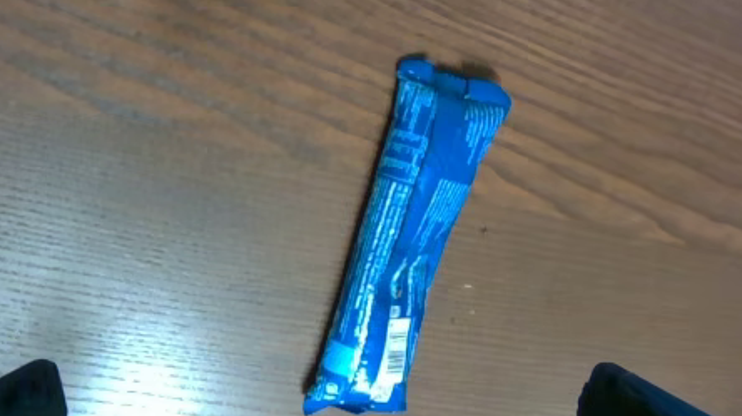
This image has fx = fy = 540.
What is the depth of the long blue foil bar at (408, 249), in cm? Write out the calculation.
Real span: about 18.8 cm
Edge pixels: (363, 411), (457, 75)
Apparent span = sqrt((457 - 363)^2 + (411 - 75)^2) = 349 px
Distance = focal length * real span / apparent span = 540 * 18.8 / 349 = 29.1 cm
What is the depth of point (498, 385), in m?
0.35
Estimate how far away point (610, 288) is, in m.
0.36
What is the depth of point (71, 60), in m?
0.24
